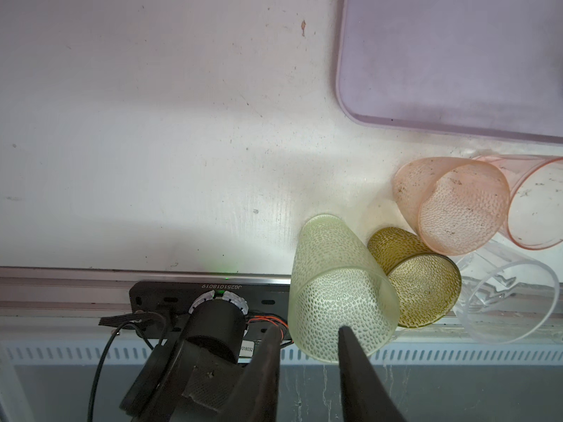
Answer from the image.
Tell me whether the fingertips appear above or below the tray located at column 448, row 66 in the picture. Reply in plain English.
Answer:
In the picture, the fingertips are below the tray located at column 448, row 66.
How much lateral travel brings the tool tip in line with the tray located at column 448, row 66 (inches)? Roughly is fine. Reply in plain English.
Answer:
The side offset from the fingertips to the tray works out to 5 in to the right.
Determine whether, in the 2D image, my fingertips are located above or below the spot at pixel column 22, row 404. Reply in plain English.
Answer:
In the 2D image, the fingertips are above the spot at pixel column 22, row 404.
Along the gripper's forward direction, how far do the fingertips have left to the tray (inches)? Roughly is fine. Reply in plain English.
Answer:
The forward distance from the fingertips along the approach axis to the tray is 7 in.
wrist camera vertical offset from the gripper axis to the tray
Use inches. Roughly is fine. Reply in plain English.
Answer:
Looking through the wrist camera, the vertical separation between the gripper's forward line and the tray is 4 in up.
